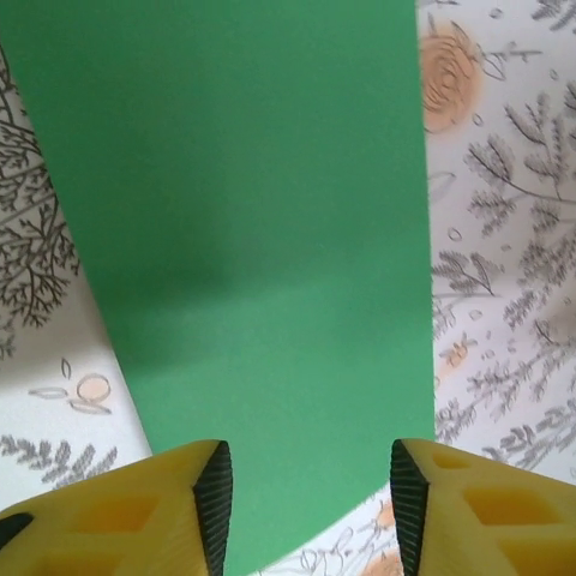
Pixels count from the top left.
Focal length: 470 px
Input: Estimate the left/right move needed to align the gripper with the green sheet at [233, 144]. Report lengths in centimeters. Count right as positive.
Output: -1.8
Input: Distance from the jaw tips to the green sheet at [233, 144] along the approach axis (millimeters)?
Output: 45
